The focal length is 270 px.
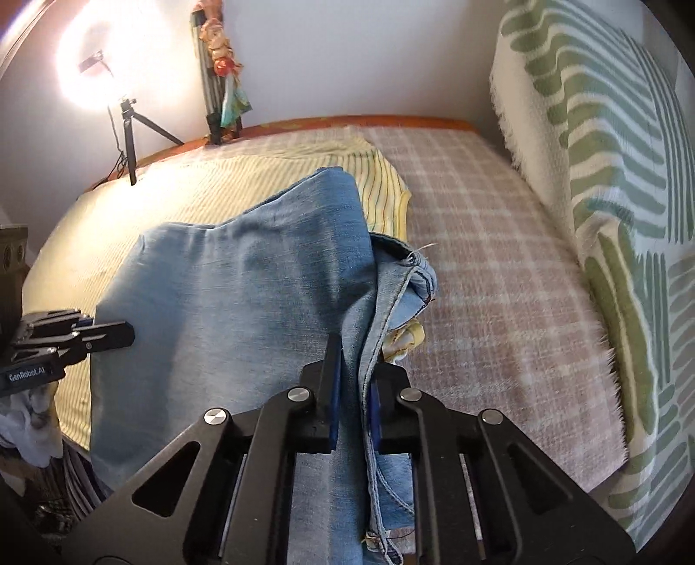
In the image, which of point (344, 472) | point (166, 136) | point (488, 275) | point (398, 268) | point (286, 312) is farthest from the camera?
point (166, 136)

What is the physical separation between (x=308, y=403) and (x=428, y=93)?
1.921 ft

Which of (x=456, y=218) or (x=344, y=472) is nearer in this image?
(x=344, y=472)

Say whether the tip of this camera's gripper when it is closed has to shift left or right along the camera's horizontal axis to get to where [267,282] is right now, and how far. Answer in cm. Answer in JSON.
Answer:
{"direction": "left", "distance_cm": 5.0}

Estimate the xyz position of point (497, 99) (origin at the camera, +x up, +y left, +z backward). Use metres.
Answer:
(0.315, -0.261, -0.354)

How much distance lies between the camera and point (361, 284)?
12.8 centimetres

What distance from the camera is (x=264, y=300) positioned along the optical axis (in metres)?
0.155

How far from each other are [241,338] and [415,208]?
0.769 ft

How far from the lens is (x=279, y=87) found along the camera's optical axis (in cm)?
44.0

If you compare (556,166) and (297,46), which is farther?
(297,46)

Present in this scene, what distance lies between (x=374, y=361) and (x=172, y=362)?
0.145 metres

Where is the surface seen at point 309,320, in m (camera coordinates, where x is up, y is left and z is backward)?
(-0.022, 0.021, -0.138)

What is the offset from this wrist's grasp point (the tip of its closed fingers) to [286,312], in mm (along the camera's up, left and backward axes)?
(17, 36, -17)

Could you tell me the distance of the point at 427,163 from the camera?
360mm

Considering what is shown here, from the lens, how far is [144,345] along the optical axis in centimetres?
14.7

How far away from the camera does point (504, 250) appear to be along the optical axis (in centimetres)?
25.8

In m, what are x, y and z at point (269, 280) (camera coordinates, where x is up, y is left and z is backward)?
(-0.002, 0.048, -0.159)

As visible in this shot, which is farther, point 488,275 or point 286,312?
point 488,275

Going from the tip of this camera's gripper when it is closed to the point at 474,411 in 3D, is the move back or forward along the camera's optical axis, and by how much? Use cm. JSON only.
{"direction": "forward", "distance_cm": 4.0}

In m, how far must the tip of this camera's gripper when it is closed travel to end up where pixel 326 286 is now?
0.036

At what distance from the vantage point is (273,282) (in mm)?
157

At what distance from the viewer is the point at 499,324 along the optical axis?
0.690ft

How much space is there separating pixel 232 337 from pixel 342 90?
1.682 ft

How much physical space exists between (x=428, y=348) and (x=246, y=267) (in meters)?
0.148

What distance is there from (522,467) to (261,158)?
0.449 meters

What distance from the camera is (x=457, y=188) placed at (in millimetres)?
322

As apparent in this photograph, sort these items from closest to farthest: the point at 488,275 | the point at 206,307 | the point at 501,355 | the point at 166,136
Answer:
the point at 206,307, the point at 501,355, the point at 488,275, the point at 166,136
